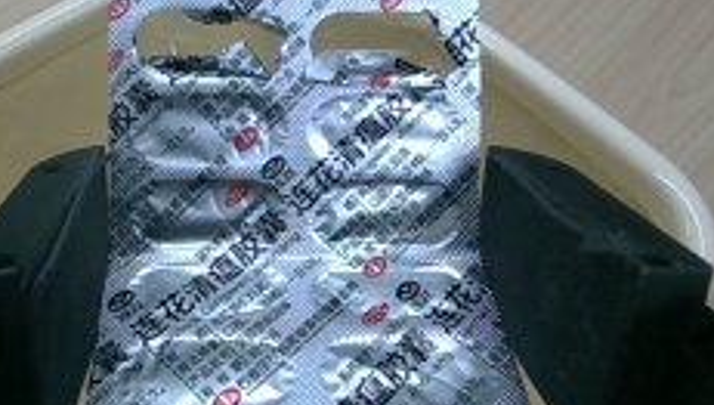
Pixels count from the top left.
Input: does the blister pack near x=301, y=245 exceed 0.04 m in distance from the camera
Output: Yes
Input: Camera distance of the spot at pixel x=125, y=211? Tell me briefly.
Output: Roughly 0.084 m from the viewpoint.
